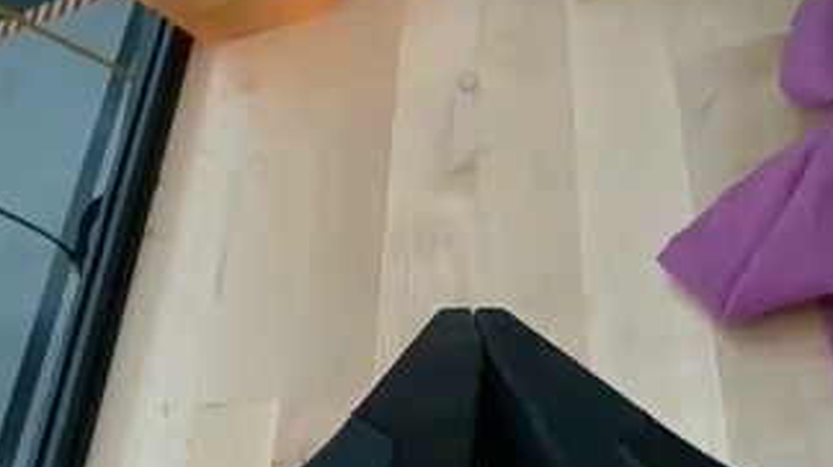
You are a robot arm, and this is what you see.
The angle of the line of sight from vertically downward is 40°.
